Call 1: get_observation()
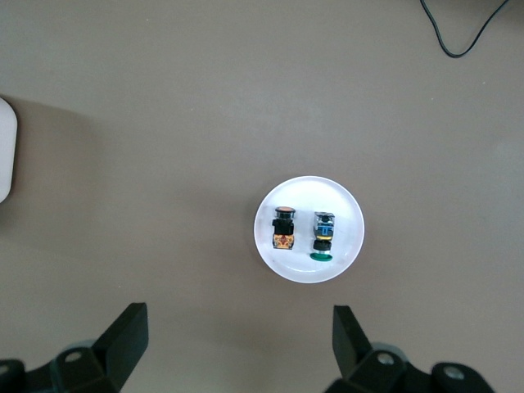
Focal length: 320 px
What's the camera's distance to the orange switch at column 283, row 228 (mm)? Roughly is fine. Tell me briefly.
Somewhere near 526 millimetres.
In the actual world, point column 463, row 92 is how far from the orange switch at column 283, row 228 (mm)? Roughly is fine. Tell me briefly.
Close to 368 millimetres.
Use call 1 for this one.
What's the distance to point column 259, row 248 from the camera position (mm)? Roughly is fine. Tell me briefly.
Depth: 545 millimetres.
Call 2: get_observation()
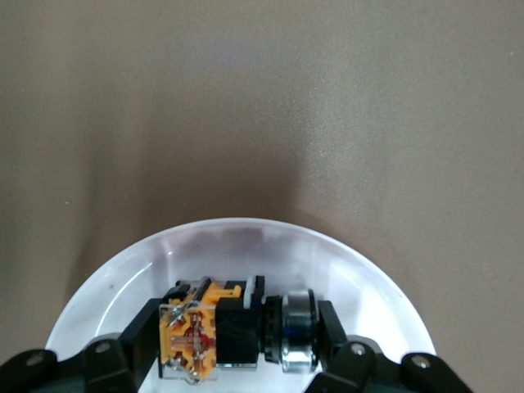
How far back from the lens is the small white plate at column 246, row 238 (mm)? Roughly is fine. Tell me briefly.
146 millimetres.
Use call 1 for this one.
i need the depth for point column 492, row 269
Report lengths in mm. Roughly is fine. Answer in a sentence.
The camera is 548 millimetres from point column 492, row 269.
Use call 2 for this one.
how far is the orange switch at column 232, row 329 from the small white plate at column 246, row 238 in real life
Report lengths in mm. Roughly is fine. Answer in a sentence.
My estimate is 40 millimetres.
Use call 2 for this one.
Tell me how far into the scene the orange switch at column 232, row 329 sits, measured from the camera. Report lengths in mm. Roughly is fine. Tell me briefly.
Roughly 128 millimetres.
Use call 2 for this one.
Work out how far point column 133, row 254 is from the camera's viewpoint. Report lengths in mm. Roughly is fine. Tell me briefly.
Looks like 142 millimetres.
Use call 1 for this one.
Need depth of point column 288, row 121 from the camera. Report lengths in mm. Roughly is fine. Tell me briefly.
Roughly 532 millimetres from the viewpoint.
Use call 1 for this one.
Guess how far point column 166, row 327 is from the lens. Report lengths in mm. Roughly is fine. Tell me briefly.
594 millimetres, roughly.
